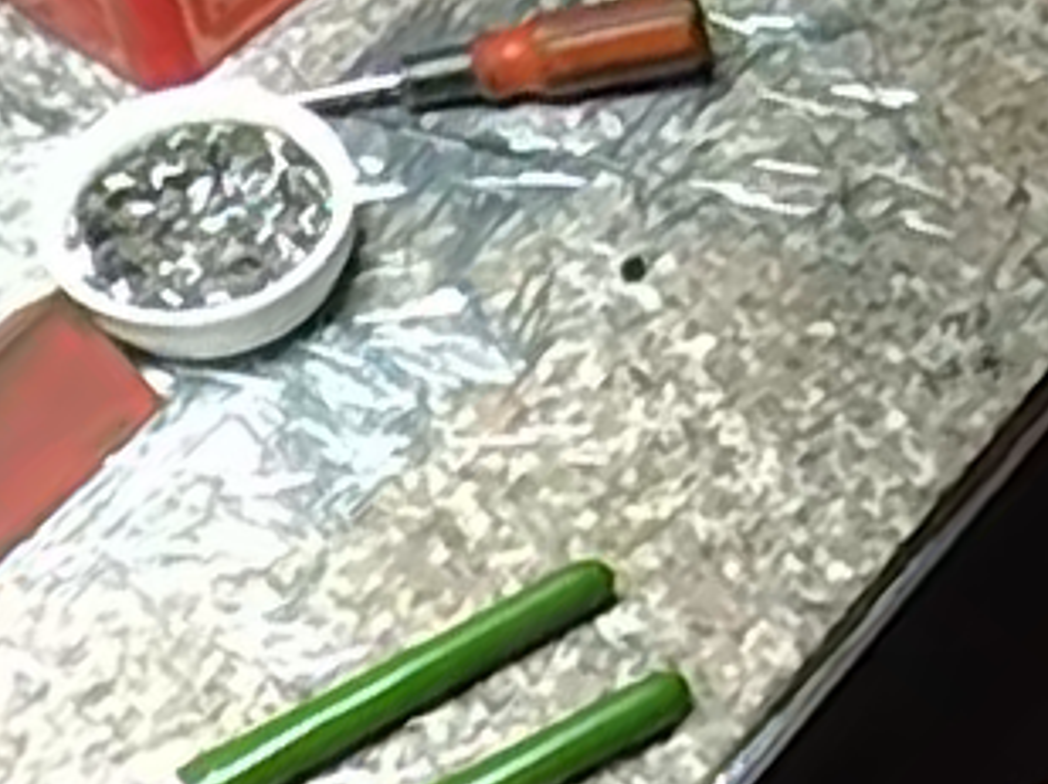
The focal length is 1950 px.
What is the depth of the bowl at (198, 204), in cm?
47.5
